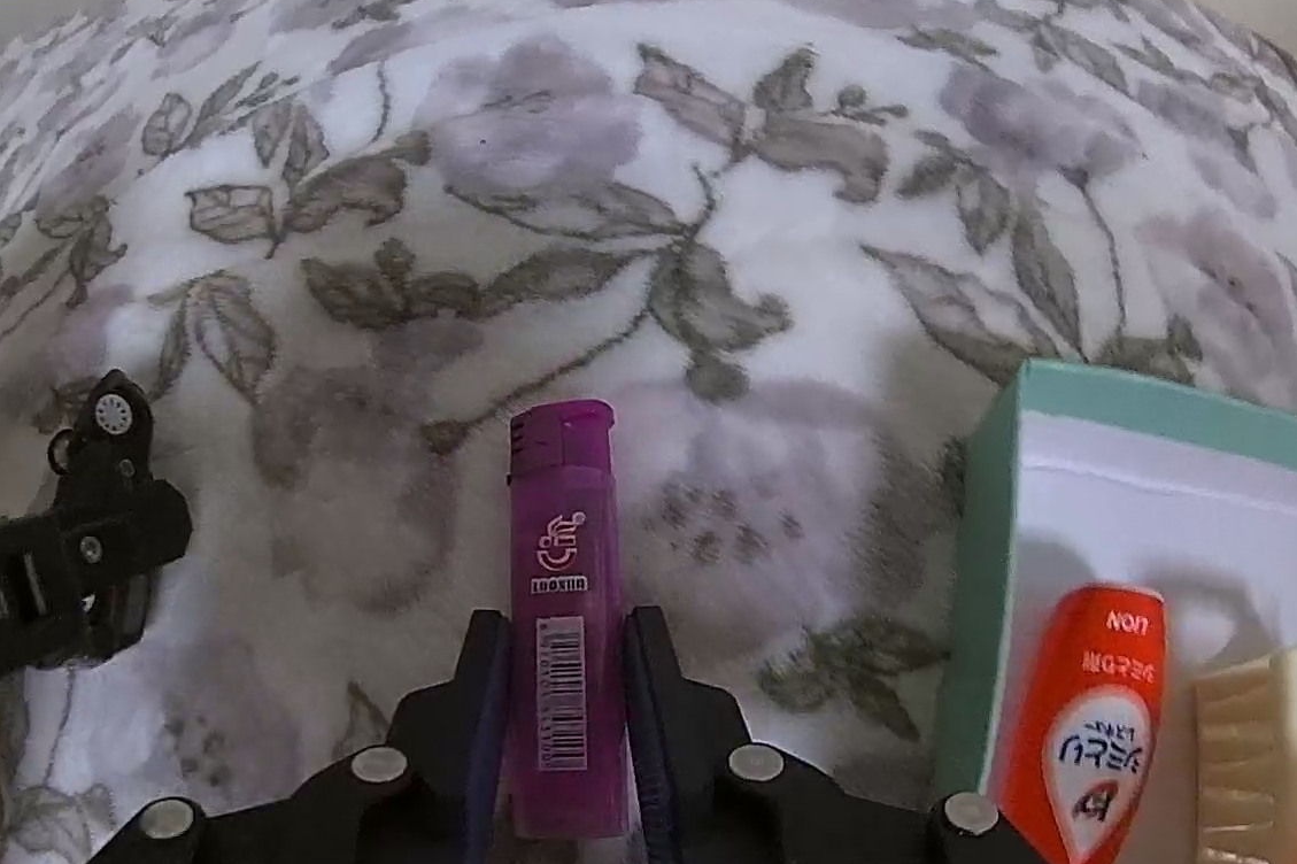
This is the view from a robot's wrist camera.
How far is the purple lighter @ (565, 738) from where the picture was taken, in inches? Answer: 4.4 in.
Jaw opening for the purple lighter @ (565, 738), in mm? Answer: 19 mm.
